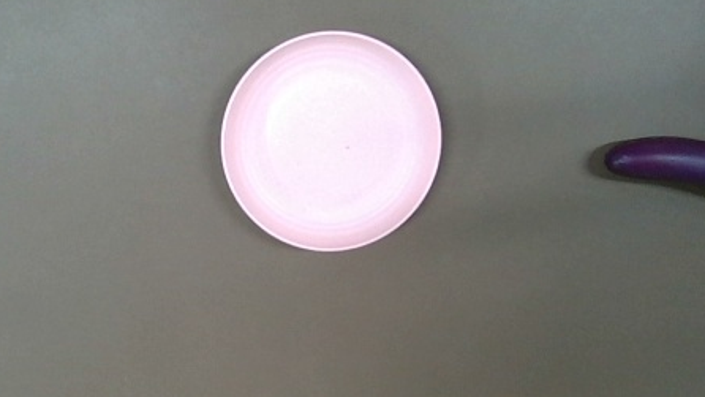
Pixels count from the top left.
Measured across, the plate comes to 20 centimeters.
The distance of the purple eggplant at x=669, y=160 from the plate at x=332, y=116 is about 30 centimeters.
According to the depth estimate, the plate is 57 centimeters from the camera.
